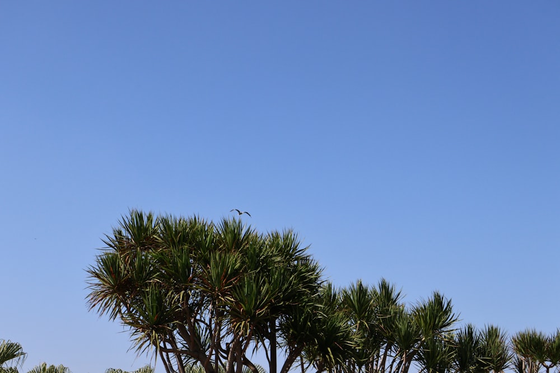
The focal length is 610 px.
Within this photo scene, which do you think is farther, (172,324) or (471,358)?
(471,358)

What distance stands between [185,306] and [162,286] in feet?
3.15

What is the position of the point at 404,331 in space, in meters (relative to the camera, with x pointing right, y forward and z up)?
(4.39, 21.55, -5.11)

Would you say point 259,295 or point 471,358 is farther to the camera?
point 471,358

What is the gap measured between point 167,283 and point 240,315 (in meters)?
2.39

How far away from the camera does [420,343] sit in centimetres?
2200

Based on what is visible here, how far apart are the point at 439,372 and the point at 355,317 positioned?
145 inches

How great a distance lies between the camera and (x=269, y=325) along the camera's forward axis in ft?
62.5

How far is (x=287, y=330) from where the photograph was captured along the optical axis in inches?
739

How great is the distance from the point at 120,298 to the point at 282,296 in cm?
476

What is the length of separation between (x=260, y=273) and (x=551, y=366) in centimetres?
1676

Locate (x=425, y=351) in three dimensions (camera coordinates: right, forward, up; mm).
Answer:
(5171, 21750, -5878)

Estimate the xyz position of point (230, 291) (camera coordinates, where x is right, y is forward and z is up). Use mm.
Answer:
(-1413, 17422, -3001)

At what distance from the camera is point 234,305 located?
17.1 meters

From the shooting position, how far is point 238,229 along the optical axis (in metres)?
18.6

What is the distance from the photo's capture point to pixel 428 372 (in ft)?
71.5

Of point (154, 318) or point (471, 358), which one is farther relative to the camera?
point (471, 358)

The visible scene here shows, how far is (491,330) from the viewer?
1012 inches

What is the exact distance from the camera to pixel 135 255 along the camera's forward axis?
19.0 m

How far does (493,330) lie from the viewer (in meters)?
25.7

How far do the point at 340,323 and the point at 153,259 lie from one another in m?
6.09
